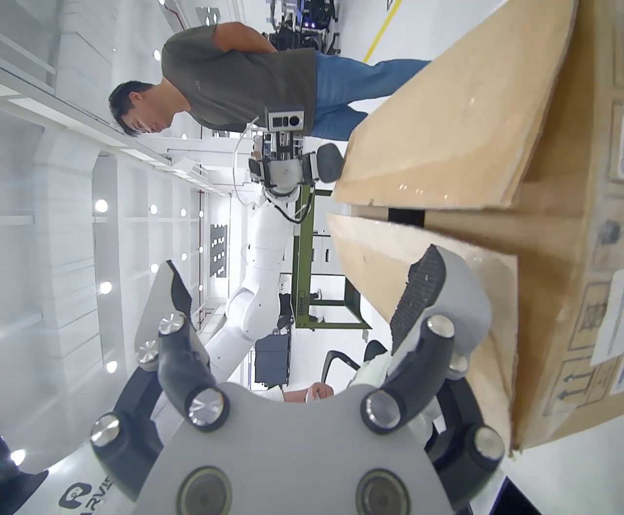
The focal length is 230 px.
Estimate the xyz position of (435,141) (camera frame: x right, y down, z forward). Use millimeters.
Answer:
(92, -75, 156)

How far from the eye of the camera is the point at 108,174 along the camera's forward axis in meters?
4.19

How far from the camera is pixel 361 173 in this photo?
0.969 feet

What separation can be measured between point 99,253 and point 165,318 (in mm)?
5742

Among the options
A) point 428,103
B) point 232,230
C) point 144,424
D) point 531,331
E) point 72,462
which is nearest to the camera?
point 144,424

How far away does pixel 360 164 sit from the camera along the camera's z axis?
11.98 inches

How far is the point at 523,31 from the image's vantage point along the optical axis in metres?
0.09

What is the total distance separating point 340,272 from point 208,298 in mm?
6004

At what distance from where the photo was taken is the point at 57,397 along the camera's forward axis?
353.3 cm

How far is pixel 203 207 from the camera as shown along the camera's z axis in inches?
268.48

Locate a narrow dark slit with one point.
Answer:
(406,215)

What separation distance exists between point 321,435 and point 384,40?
2301 millimetres

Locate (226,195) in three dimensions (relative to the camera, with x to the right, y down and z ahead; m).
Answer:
(-2.179, -1.503, 6.609)

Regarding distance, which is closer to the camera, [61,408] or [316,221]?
[316,221]

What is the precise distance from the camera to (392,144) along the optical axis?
22.1cm

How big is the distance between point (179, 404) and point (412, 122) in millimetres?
232

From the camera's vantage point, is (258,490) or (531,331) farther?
(531,331)

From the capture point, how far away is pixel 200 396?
57 mm
